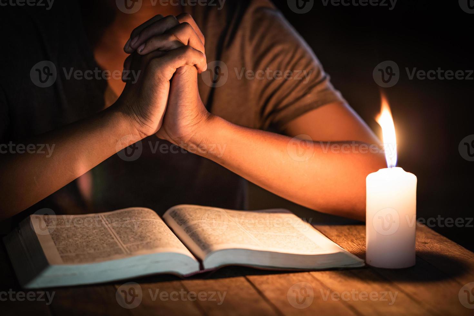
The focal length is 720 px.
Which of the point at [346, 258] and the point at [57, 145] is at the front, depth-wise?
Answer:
point at [346, 258]
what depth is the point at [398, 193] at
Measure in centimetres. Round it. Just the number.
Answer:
71
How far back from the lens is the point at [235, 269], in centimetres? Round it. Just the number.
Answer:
70
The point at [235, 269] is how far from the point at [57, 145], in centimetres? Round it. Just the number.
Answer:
27
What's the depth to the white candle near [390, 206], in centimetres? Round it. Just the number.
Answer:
71
